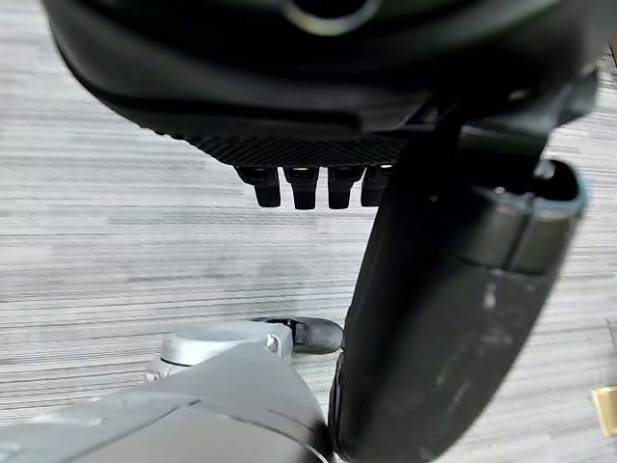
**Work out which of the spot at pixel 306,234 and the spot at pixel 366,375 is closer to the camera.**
the spot at pixel 366,375

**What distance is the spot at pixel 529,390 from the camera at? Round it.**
67 cm

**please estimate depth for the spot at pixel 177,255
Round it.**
59 cm

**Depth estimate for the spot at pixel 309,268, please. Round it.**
64 cm

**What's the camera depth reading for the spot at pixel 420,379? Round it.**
6 cm

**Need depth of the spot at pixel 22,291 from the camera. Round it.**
52 cm

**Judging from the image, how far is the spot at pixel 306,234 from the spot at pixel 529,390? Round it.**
62 cm

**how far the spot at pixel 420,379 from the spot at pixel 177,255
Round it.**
62 cm

